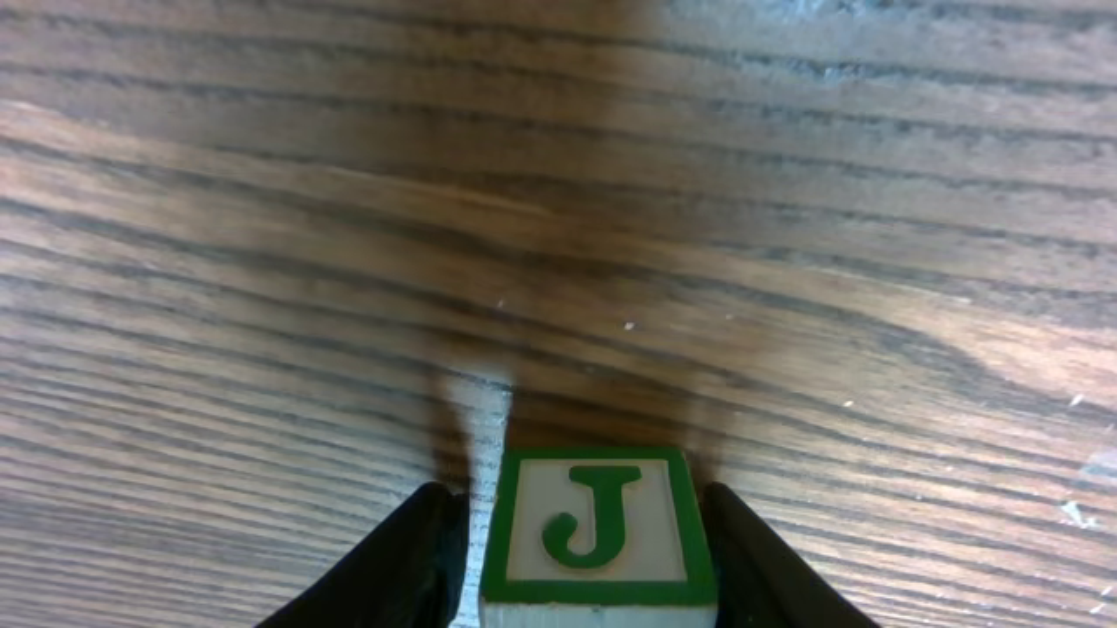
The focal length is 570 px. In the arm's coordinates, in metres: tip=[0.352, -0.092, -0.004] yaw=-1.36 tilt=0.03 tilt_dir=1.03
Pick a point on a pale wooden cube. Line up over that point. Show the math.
Pale wooden cube: pixel (599, 552)
Where the gripper would land: (555, 496)
Gap right in the picture: about 0.006 m
Gap up in the picture: about 0.010 m (as if seen from straight overhead; perspective puts the point's pixel below the landing spot)
Picture right, in the arm's axes = (cos(yaw), sin(yaw)) = (cos(-1.36), sin(-1.36)) = (0.209, -0.978)
Picture up, in the arm's axes = (-sin(yaw), cos(yaw)) = (0.978, 0.209)
Move = gap right * picture right + gap up * picture up = 0.006 * (0.209, -0.978) + 0.010 * (0.978, 0.209) = (0.011, -0.004) m
Target = tip + move = (0.352, -0.092) + (0.011, -0.004) = (0.363, -0.096) m
Distance to move = sqrt(0.011^2 + (-0.004)^2) = 0.012 m
Lined up to begin with (within 0.02 m)? 0.012 < 0.02, so yes
